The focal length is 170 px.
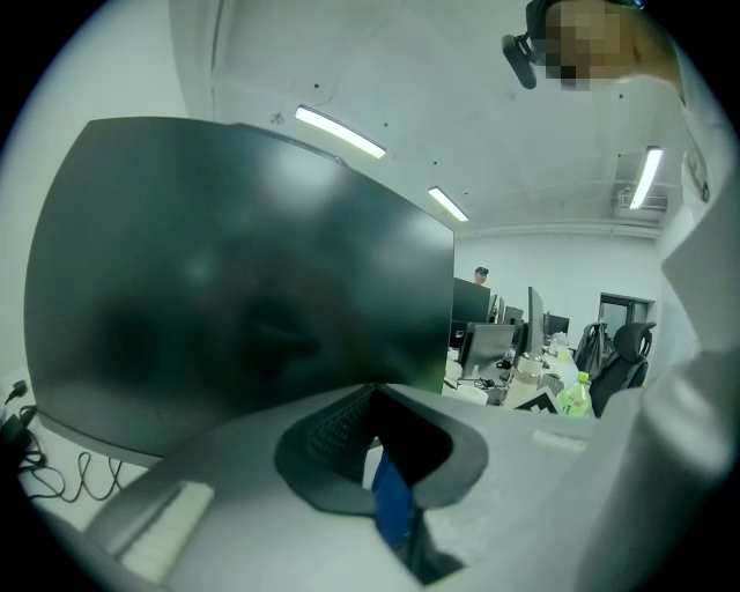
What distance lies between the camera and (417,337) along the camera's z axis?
8.77 inches

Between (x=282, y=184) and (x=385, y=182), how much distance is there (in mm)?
3578

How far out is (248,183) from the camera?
0.116 m

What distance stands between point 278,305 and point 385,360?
0.129 metres

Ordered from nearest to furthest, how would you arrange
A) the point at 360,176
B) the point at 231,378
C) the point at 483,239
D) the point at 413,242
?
1. the point at 231,378
2. the point at 360,176
3. the point at 413,242
4. the point at 483,239

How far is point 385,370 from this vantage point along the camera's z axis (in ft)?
0.639

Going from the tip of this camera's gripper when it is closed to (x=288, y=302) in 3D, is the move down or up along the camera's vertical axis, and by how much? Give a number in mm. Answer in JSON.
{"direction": "up", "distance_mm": 48}

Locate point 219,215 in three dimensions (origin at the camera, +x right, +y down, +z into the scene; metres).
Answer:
(-0.122, -0.064, 0.106)

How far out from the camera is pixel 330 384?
0.158 meters

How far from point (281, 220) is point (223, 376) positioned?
0.139m

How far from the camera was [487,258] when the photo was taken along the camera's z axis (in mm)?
3271

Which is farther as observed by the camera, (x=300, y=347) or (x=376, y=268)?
(x=376, y=268)

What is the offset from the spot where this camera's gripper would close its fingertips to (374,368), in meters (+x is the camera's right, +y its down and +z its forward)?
(-0.006, 0.027, 0.076)

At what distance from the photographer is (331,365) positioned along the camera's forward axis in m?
0.159

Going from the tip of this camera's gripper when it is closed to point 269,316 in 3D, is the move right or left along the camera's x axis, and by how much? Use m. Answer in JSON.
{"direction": "left", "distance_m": 0.092}

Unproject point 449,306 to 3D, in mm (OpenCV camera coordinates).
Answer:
(122, 17, 263)

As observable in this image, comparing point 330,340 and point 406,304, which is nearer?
point 330,340

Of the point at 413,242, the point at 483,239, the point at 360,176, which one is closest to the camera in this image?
the point at 360,176

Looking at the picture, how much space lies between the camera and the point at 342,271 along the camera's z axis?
167 millimetres

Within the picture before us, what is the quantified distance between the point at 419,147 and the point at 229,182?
122.76 inches

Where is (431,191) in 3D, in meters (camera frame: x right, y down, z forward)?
(0.928, -1.630, 2.396)

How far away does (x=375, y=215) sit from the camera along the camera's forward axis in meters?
0.189

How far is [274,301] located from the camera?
0.436 feet

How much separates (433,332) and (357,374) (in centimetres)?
12.5

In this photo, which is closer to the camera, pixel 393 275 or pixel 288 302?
pixel 288 302

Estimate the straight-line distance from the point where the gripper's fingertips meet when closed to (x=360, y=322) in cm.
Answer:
7.5

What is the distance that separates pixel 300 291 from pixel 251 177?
11.3 cm
